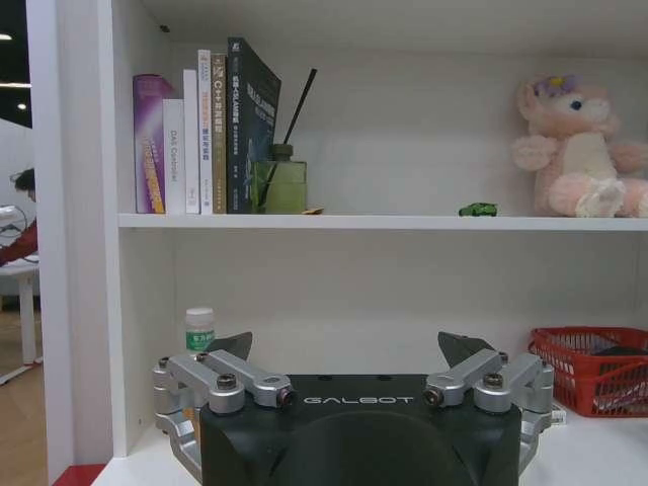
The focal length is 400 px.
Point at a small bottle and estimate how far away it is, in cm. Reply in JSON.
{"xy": [198, 318], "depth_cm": 57.4}
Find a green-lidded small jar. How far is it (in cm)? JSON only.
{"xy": [277, 177], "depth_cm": 66.0}
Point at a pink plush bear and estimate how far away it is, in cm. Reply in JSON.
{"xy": [570, 116], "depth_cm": 70.2}
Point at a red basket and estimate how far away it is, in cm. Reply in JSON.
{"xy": [594, 385], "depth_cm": 66.7}
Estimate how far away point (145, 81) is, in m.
0.574
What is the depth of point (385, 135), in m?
0.783
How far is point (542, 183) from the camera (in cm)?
72.6
